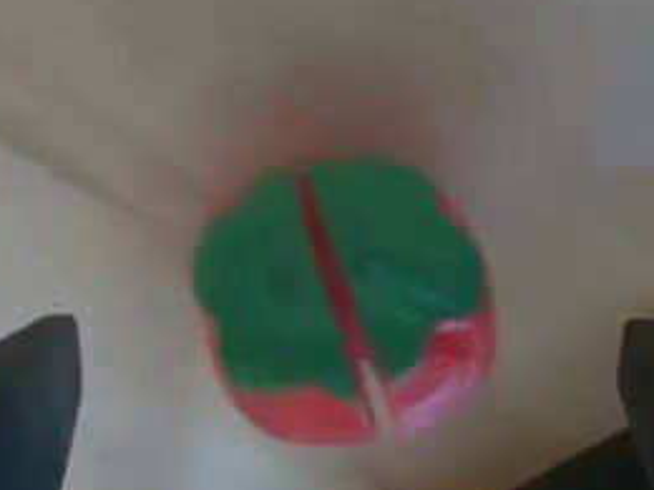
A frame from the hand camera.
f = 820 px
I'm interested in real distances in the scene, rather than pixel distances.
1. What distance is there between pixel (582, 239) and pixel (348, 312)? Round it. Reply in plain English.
The real-world distance between pixel (582, 239) and pixel (348, 312) is approximately 2 inches.
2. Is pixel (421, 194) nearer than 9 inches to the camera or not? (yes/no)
yes
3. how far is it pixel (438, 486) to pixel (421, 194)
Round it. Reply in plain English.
Pixel (438, 486) and pixel (421, 194) sit about 3 inches from each other.
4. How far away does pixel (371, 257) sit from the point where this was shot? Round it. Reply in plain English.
In this image, the depth of pixel (371, 257) is roughly 4 inches.
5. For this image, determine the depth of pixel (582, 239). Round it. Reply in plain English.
From where the picture was taken, pixel (582, 239) is about 5 inches away.
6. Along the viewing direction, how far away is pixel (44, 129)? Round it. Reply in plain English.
The distance between the lens and pixel (44, 129) is 5 inches.
